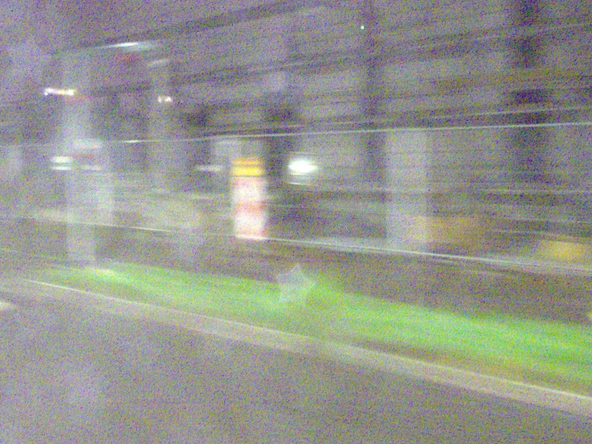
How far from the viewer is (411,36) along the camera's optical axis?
17699 millimetres

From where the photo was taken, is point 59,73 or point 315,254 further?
point 59,73

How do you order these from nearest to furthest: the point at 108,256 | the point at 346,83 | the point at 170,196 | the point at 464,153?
the point at 108,256 < the point at 170,196 < the point at 464,153 < the point at 346,83

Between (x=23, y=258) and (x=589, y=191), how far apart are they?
1486 centimetres

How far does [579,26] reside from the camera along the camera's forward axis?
17345 millimetres

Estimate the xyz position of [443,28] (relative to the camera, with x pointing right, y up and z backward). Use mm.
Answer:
(4343, 5610, -18315)

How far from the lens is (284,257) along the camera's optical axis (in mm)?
9583

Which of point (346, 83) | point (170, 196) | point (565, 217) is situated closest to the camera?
point (170, 196)

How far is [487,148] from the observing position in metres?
18.0

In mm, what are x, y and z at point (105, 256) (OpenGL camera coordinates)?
(-3061, -548, -9473)

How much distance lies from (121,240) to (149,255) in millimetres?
2174

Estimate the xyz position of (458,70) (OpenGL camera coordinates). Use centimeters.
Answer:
(447, 412, -1733)

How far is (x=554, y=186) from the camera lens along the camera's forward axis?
16901 mm

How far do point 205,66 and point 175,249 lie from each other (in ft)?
43.3

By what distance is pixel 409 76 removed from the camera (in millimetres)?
18139

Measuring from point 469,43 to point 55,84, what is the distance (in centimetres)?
1738

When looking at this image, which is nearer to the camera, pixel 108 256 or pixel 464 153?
pixel 108 256

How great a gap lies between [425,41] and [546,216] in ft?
18.8

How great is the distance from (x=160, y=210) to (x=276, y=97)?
855 cm

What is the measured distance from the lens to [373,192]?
65.0 ft

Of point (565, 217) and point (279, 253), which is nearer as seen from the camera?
point (279, 253)

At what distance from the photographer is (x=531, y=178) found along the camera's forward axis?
57.1 feet

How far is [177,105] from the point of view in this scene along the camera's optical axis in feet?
79.3
